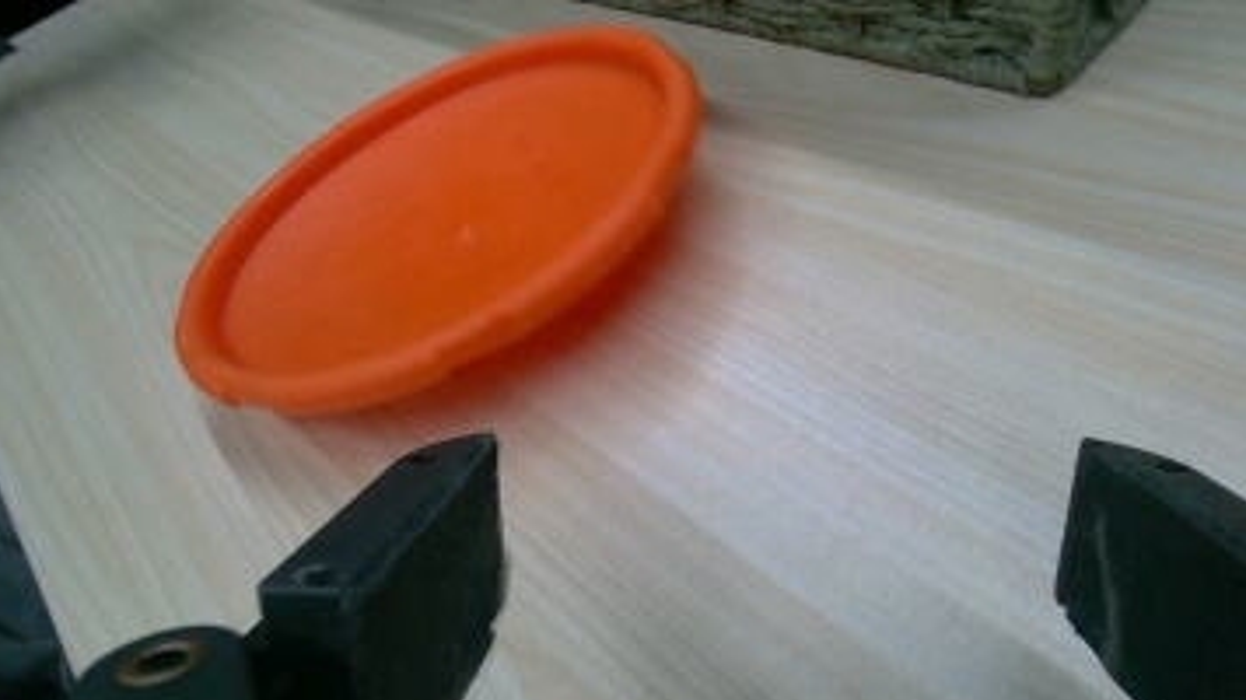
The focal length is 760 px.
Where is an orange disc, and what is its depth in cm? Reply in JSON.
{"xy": [474, 201], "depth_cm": 22.3}
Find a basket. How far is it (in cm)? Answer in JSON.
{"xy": [1013, 43], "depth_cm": 18.7}
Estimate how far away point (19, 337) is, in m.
0.256
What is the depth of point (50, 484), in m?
0.205
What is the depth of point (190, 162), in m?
0.305
